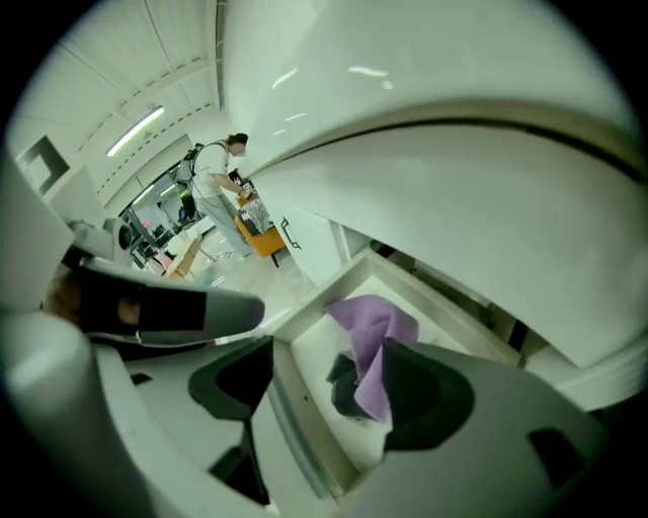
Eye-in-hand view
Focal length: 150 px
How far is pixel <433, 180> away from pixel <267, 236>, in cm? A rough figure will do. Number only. 116
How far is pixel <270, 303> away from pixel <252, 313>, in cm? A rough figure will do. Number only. 106
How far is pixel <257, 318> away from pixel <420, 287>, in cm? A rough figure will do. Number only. 18
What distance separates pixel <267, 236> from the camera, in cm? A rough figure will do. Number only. 110
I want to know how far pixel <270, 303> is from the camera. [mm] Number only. 1051
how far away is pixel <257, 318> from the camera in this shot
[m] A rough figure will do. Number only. 0.09
